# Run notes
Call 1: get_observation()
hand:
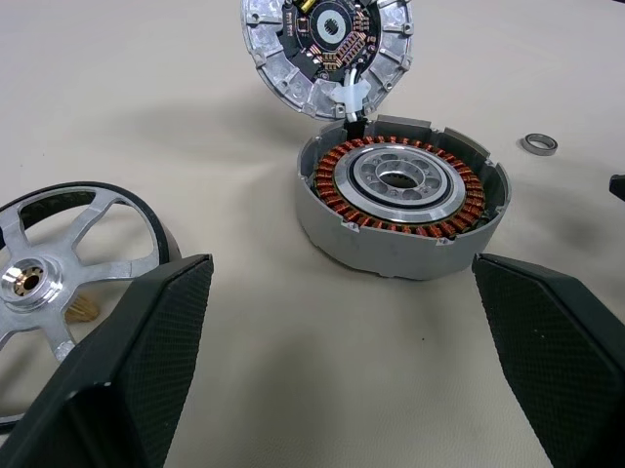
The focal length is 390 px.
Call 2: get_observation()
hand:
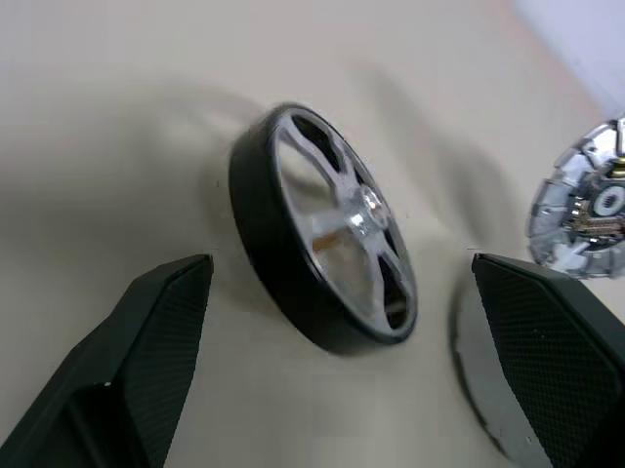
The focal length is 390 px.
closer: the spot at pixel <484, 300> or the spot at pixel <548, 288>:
The spot at pixel <548, 288>
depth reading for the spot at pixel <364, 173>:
14.3 cm
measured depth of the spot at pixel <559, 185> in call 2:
17.7 cm
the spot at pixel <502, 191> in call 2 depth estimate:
25.8 cm
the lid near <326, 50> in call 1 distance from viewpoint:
19.2 cm
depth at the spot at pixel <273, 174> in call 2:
9.2 cm
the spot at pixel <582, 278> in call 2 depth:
20.3 cm
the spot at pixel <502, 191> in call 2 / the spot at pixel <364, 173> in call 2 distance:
15.9 cm
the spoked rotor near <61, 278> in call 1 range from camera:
11.9 cm
